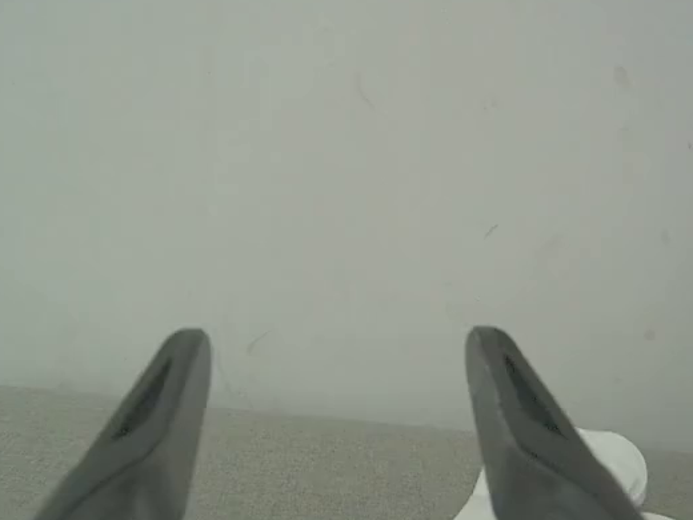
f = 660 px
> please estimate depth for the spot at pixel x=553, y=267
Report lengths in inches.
22.1in
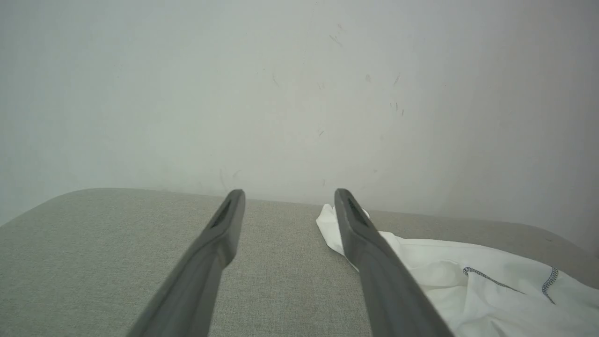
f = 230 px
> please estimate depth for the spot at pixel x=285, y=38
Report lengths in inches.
18.6in
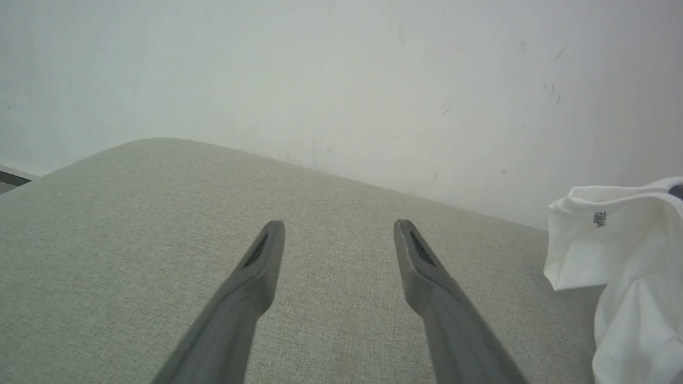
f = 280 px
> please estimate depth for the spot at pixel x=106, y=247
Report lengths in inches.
9.6in
